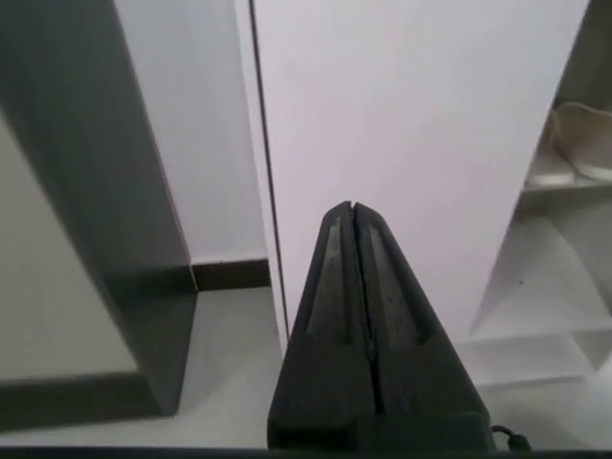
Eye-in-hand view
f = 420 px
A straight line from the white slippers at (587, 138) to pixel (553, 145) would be 45mm long.
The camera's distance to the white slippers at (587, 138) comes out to 490mm.
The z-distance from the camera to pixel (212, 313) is 747mm.
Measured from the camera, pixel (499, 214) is 392mm away.
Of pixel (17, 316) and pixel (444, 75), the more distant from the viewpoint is pixel (17, 316).
